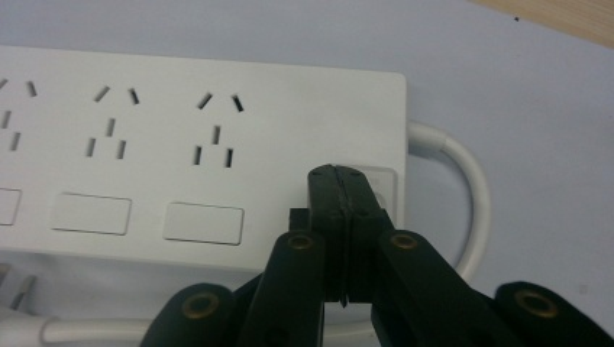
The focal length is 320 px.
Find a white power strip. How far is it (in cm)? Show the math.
Location: (162, 149)
Opposite edges: (193, 263), (207, 61)
Size in the image = sqrt((207 - 193)^2 + (263 - 61)^2) = 202 px
Real size: about 8.3 cm
Distance from the camera = focal length * real size / size in the image = 320 * 8.3 / 202 = 13.1 cm
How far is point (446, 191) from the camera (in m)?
0.144
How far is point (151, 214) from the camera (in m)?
0.121
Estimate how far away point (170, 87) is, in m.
0.132
